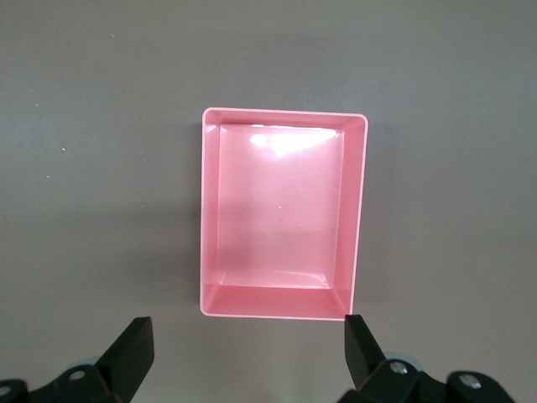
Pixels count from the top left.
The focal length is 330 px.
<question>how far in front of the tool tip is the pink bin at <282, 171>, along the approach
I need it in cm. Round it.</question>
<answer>43 cm</answer>
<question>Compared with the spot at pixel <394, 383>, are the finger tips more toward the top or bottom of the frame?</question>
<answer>top</answer>
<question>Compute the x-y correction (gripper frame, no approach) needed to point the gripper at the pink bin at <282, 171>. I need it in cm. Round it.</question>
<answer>4 cm to the right and 7 cm up</answer>
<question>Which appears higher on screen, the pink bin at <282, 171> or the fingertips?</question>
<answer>the pink bin at <282, 171></answer>
